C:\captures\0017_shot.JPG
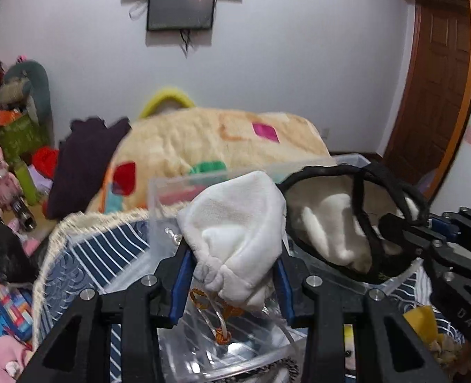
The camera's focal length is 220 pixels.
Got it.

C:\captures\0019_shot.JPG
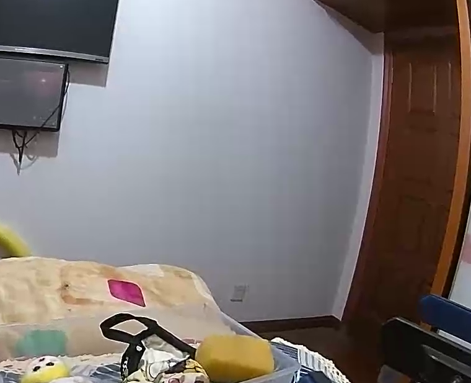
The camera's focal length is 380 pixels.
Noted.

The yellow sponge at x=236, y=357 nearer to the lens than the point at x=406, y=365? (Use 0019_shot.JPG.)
no
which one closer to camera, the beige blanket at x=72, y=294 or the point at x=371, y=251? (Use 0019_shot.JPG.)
the beige blanket at x=72, y=294
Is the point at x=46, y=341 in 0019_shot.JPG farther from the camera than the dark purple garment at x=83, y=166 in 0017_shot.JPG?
no
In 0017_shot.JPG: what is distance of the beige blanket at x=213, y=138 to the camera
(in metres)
0.590 meters
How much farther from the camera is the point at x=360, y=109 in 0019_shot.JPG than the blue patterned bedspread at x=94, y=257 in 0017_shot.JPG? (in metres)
2.203 meters
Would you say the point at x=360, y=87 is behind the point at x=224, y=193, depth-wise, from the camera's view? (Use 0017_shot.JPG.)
yes
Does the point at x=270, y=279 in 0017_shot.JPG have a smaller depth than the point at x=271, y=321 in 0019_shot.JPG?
yes
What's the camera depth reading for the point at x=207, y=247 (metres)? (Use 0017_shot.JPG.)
0.094 meters
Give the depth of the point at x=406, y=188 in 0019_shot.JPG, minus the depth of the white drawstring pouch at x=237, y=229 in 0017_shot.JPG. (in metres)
2.065 meters
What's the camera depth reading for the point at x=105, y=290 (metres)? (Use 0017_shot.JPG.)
0.162 meters
